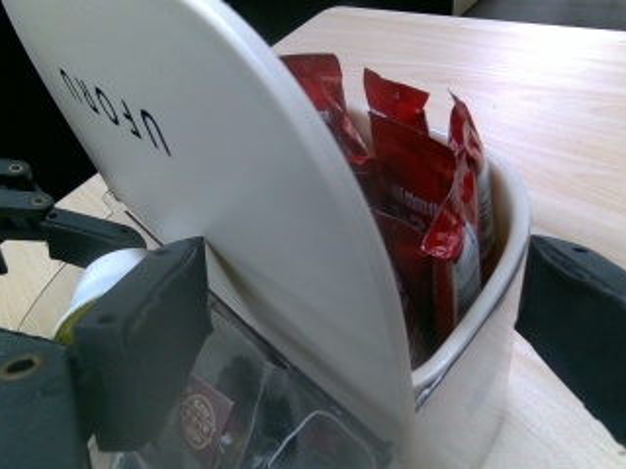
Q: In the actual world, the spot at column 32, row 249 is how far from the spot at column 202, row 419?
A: 38.6 centimeters or so.
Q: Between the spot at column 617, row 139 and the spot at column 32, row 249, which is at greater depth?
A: The spot at column 32, row 249 is deeper.
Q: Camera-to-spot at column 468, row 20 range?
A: I'd say 44.3 centimeters.
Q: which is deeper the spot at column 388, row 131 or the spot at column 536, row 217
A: The spot at column 536, row 217 lies farther out.
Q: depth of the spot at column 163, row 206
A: I'd say 9.9 centimeters.
